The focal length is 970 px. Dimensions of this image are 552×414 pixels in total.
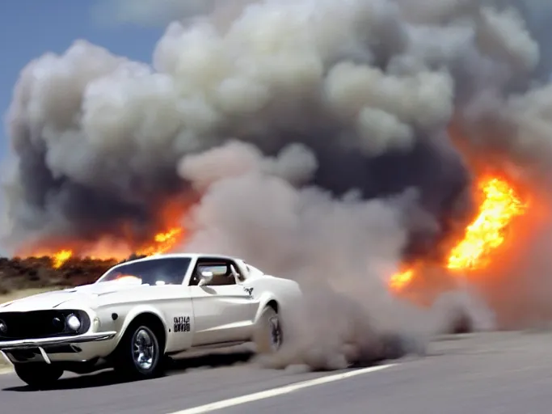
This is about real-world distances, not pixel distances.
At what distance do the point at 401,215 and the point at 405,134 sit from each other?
13.3ft

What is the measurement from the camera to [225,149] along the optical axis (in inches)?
1254

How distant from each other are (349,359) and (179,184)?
23027 millimetres

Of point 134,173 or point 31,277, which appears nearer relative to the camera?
point 31,277

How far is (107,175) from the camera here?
36.3 metres

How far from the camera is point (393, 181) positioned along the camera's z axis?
3377 cm

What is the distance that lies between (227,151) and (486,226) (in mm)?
8834

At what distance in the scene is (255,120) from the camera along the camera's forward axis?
3346 centimetres

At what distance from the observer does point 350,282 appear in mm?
16359

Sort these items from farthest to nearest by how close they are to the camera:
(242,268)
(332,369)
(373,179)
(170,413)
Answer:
(373,179) → (242,268) → (332,369) → (170,413)

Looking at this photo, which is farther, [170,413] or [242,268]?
[242,268]

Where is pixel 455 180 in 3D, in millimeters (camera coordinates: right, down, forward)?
(6402, -937, 34575)

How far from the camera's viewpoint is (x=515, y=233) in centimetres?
3101

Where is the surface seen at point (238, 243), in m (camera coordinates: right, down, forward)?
(-0.97, 0.96, 25.26)

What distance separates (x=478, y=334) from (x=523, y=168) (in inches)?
883

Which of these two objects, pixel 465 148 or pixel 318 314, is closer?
pixel 318 314

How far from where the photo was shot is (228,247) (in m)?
24.8

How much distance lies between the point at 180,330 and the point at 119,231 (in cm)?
2602

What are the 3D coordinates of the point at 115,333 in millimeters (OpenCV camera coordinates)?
(-1667, 1311, 10005)

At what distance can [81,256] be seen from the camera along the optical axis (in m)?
36.8

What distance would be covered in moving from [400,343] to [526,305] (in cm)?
1061

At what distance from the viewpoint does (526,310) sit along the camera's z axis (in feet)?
68.5

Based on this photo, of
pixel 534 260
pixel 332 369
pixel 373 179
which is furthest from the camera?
pixel 373 179
